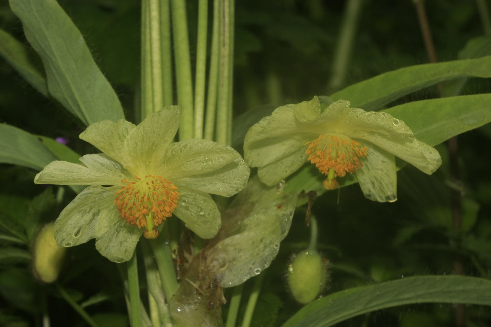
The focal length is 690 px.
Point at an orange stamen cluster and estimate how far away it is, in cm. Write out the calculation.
Position in the image: (335, 154)
Edge pixels: (306, 151), (364, 156)
Size in pixels = √((364 - 306)² + (156 - 151)²) = 58 px
Physical size ≈ 2.2 cm
Distance from the camera = focal length × physical size / size in pixels = 690 × 2.2 / 58 = 26.2 cm
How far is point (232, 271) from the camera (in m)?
0.254
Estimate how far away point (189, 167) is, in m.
0.241
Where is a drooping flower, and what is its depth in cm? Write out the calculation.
Position in the image: (143, 184)
Edge pixels: (36, 182), (242, 160)
Size in pixels = √((242 - 36)² + (182 - 160)²) = 207 px
Physical size ≈ 7.3 cm
Distance from the camera = focal length × physical size / size in pixels = 690 × 7.3 / 207 = 24.3 cm
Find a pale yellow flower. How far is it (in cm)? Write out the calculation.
Position in the image: (337, 146)
Edge pixels: (245, 136), (440, 158)
Size in pixels = √((440 - 245)² + (158 - 136)²) = 196 px
Physical size ≈ 7.3 cm
Distance from the camera = focal length × physical size / size in pixels = 690 × 7.3 / 196 = 25.7 cm
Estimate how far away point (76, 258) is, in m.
0.301
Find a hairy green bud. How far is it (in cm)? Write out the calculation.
Position in the image: (307, 276)
Edge pixels: (302, 303), (312, 251)
Size in pixels = √((312 - 302)² + (303 - 251)²) = 53 px
Physical size ≈ 2.1 cm
Distance from the camera = focal length × physical size / size in pixels = 690 × 2.1 / 53 = 27.3 cm
